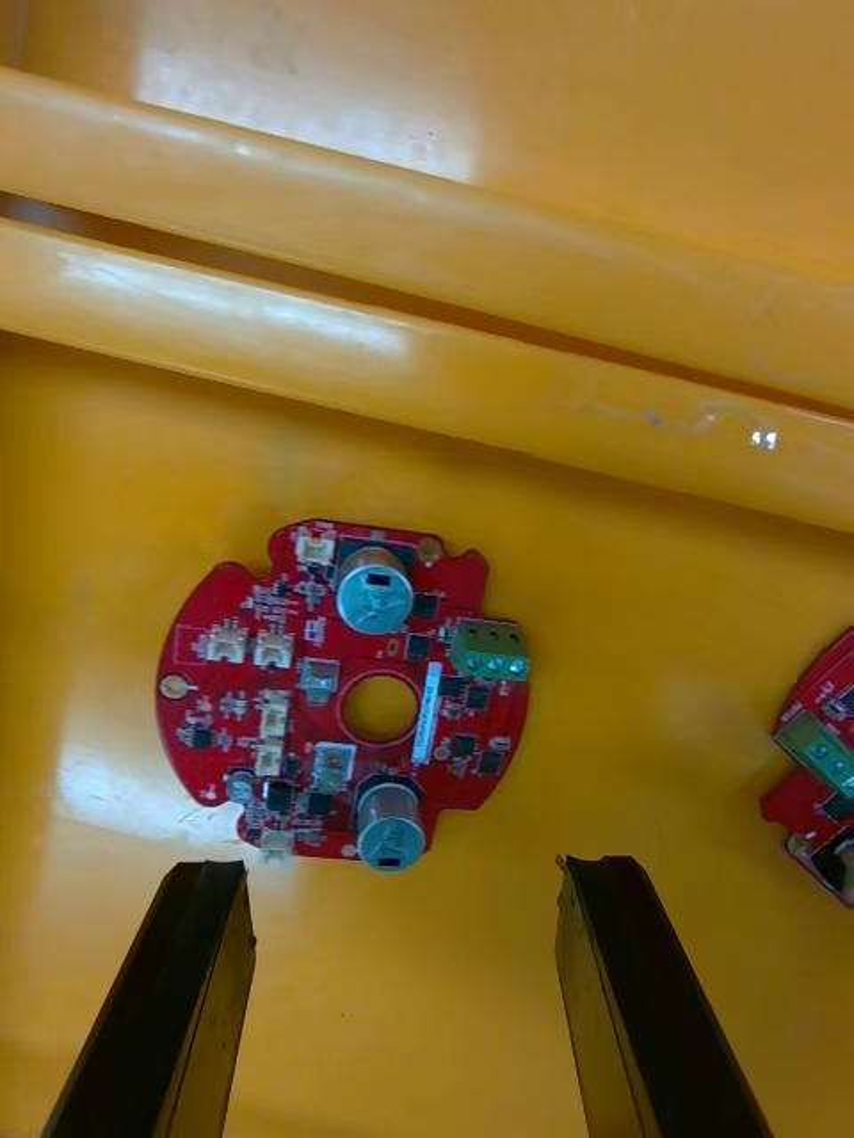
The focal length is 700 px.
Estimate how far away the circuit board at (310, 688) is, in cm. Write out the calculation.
True size ≈ 9.2 cm
Endpoints: (158, 668), (523, 717)
Apparent size = √((523 - 158)² + (717 - 668)²) = 368 px
Depth = focal length × true size / apparent size = 700 × 9.2 / 368 = 17.5 cm
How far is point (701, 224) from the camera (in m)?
0.148
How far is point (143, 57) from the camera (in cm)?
14.7
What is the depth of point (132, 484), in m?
0.172
